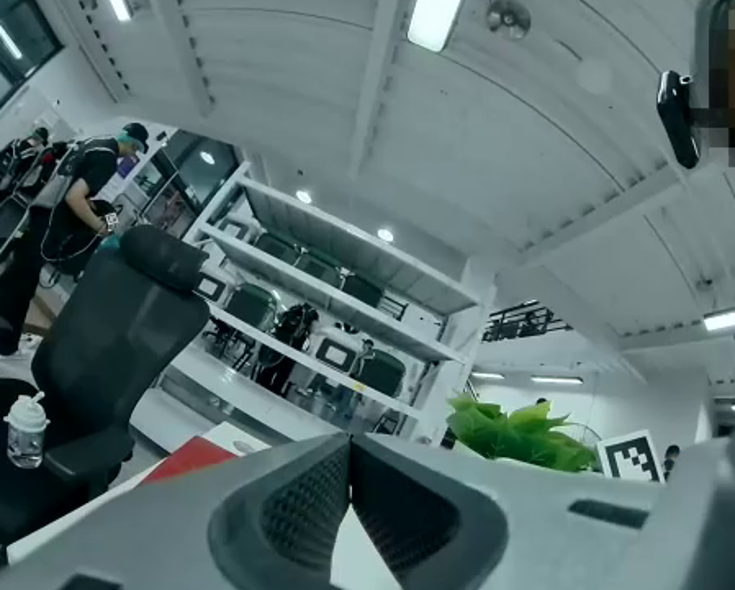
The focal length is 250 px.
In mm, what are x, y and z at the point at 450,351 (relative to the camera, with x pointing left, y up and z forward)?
(-512, -339, 1454)

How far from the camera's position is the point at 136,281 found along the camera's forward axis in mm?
608

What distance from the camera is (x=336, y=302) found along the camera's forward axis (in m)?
1.631

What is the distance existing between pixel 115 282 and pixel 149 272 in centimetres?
12.8

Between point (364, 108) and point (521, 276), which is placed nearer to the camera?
point (364, 108)

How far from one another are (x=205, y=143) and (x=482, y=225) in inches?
230.98

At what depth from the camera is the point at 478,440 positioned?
243mm

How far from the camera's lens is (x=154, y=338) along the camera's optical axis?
0.565 metres

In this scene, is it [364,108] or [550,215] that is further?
[550,215]

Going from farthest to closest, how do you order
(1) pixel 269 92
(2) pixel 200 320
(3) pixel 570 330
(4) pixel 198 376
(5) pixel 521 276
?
(3) pixel 570 330, (5) pixel 521 276, (1) pixel 269 92, (4) pixel 198 376, (2) pixel 200 320

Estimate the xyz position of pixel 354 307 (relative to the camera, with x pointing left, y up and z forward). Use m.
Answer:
(0.074, -0.070, 1.406)

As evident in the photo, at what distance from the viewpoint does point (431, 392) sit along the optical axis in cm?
178.4

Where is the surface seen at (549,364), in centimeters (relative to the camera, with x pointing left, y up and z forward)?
(-354.3, -128.1, 415.1)

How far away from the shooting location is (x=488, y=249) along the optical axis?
93.32 inches

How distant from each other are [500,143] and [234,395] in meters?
2.451

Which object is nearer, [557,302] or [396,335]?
[396,335]

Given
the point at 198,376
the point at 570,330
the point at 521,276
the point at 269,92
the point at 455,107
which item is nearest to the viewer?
the point at 198,376

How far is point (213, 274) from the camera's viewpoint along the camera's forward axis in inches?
57.14

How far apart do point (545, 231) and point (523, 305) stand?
366.9cm

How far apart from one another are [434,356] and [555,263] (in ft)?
5.667

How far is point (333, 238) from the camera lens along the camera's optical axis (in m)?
1.744

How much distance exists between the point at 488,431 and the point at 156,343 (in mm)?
812

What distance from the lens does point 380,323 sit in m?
1.484
